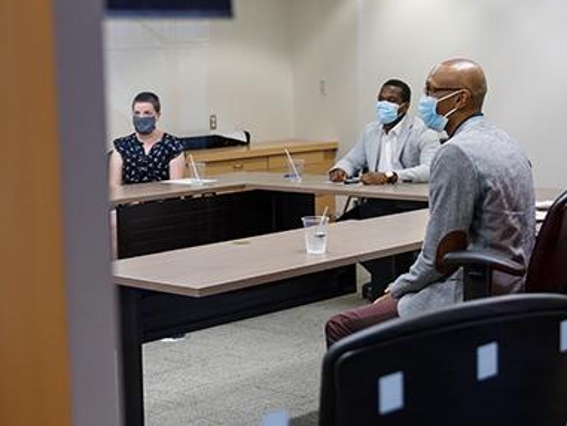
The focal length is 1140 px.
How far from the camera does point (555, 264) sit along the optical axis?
3.09 meters

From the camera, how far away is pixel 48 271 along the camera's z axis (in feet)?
3.39

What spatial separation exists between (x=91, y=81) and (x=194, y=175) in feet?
4.21

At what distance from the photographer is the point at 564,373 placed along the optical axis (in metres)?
1.72

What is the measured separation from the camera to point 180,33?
4.23 ft

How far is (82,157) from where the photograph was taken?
1018mm

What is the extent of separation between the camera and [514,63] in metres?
2.96

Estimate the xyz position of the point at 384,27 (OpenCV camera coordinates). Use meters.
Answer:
(0.23, -0.43, 2.66)

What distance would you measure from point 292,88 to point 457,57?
2.02 ft

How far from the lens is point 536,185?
121 inches

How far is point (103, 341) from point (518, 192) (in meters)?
2.07

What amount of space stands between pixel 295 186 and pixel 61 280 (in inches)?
97.3

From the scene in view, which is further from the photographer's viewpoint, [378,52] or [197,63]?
[378,52]

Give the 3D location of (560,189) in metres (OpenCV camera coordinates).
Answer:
(0.74, -0.06, 3.13)

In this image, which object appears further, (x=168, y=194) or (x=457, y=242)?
(x=457, y=242)

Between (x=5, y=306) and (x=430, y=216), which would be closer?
(x=5, y=306)

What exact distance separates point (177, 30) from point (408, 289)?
178 centimetres

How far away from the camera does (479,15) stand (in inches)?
114

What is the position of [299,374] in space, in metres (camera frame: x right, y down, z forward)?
(0.03, 0.33, 2.37)

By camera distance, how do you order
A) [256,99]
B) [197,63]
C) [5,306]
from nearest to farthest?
[5,306] → [197,63] → [256,99]

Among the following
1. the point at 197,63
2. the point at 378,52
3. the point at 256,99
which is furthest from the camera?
the point at 378,52

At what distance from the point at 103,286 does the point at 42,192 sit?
0.35ft

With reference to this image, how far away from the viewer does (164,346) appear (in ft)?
16.0
